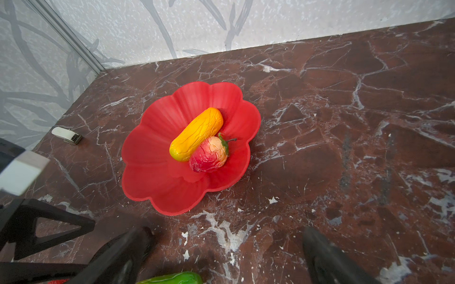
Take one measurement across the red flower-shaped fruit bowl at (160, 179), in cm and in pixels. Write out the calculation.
Actual size ≈ 24.7 cm
Edges: (122, 184), (256, 108)
Size in the image = √((256 − 122)² + (184 − 108)²) = 154 px
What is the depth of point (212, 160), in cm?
24.8
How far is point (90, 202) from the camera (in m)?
0.32
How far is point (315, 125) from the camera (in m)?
0.28
